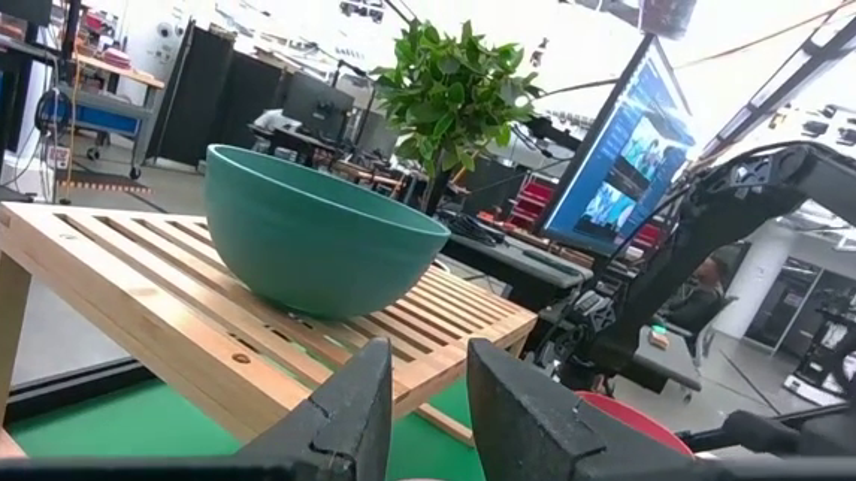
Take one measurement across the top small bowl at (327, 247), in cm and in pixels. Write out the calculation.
True size ≈ 11.7 cm
Opposite edges: (206, 203), (415, 281)
Size in the image = sqrt((415 - 206)^2 + (281 - 203)^2) = 223 px
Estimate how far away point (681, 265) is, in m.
0.61
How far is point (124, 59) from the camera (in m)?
4.44
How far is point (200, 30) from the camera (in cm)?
505.2
